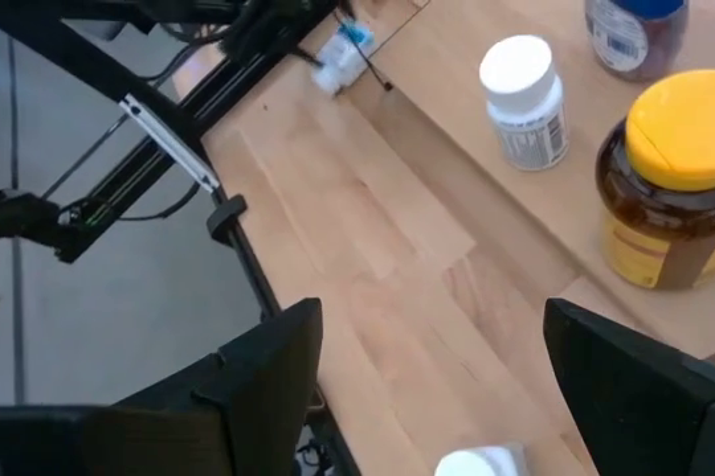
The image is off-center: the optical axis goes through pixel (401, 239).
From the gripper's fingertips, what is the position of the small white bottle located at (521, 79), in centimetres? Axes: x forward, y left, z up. [15.0, -6.3, 11.7]
